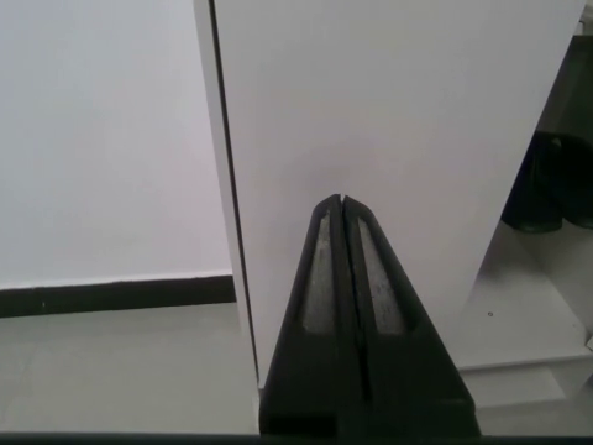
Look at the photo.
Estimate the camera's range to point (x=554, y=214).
0.425m.

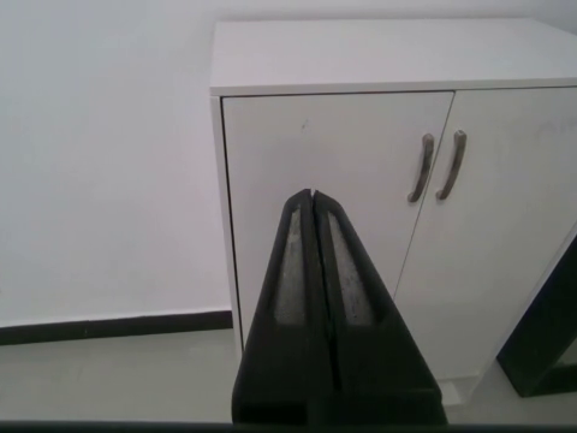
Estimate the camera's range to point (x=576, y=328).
0.713m.

